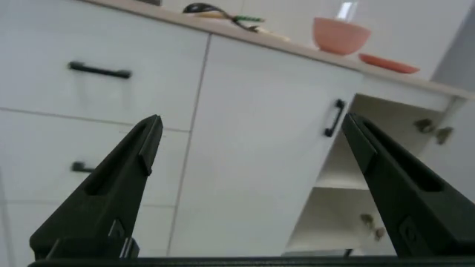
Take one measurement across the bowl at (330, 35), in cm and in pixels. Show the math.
True span ~ 12.8 cm
Edge pixels: (313, 31), (363, 43)
Span in pixels = sqrt((363 - 313)**2 + (43 - 31)**2) = 51 px
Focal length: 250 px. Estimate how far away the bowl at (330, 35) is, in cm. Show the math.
Distance from the camera = focal length * true span / span in pixels = 250 * 12.8 / 51 = 62.7 cm
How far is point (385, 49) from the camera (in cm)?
129.5
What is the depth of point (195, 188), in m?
0.64
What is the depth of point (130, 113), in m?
0.52
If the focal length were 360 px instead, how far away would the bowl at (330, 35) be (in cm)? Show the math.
Distance from the camera = focal length * true span / span in pixels = 360 * 12.8 / 51 = 90.4 cm
